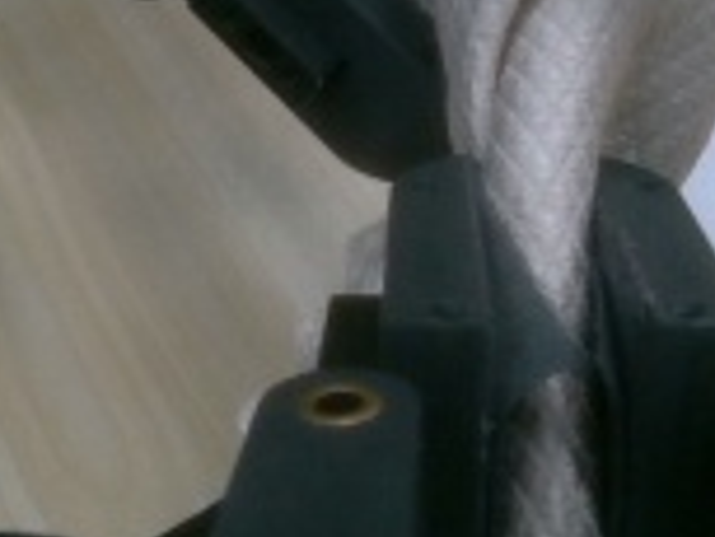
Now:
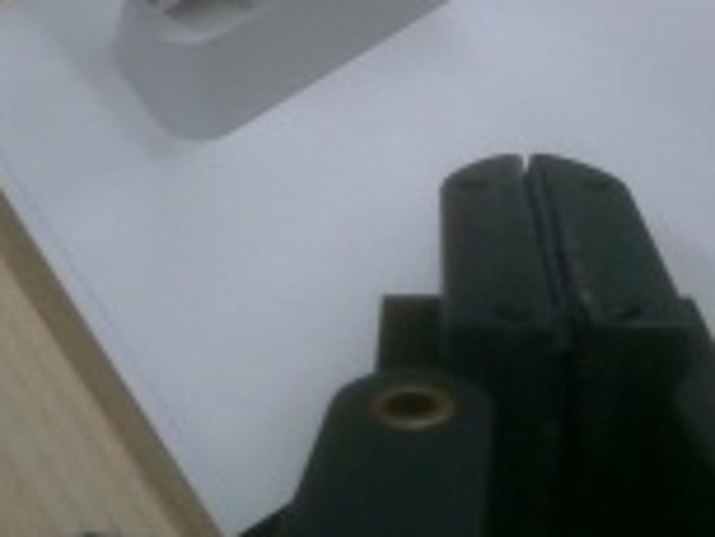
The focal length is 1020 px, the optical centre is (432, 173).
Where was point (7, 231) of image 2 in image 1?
hidden
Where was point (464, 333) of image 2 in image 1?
on the gripper
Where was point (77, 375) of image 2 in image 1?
hidden
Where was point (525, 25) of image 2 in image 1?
hidden
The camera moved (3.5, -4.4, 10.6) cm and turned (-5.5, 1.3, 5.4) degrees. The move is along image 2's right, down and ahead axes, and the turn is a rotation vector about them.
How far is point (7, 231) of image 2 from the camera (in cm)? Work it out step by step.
In image 1: hidden, so can't triangulate
Depth ~ 13.9 cm
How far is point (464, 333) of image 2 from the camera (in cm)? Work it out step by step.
In image 1: it moves with the camera, so can't triangulate
Depth ~ 7.5 cm
